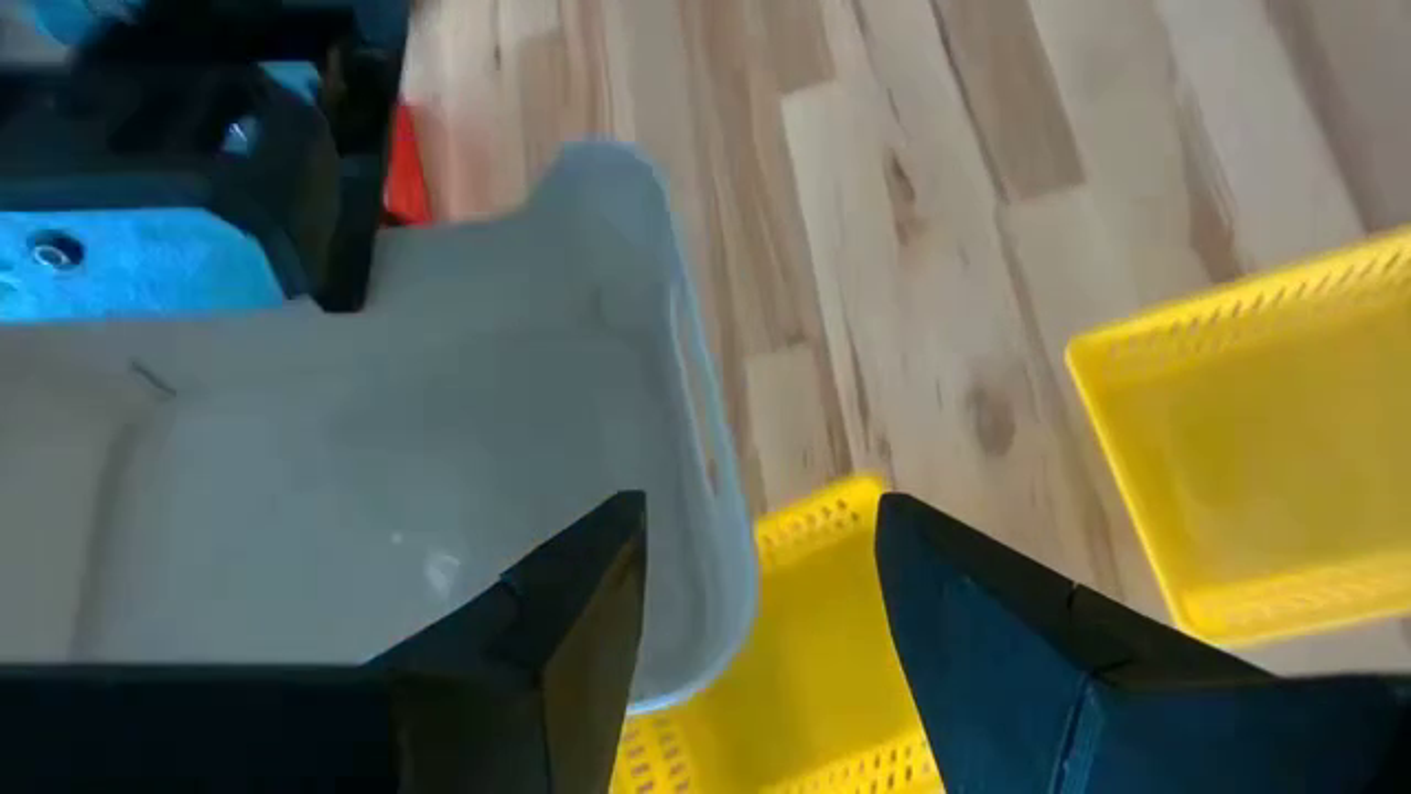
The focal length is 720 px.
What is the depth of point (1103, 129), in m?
0.328
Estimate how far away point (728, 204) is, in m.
0.389
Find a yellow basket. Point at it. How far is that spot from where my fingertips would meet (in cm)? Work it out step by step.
Where the fingertips would meet: at (777, 528), depth ~ 11.0 cm
Yellow basket: at (1242, 387), depth ~ 28.3 cm
Forward = object depth - fingertip depth = 28.3 - 11.0 = 17.3 cm
Right of the fingertips ~ 20.3 cm
Down from the fingertips ~ -2.6 cm
Total distance = sqrt(forward**2 + right**2 + down**2) = sqrt(17.3**2 + 20.3**2 + (-2.6)**2) = 26.8 cm
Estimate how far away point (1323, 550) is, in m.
0.263
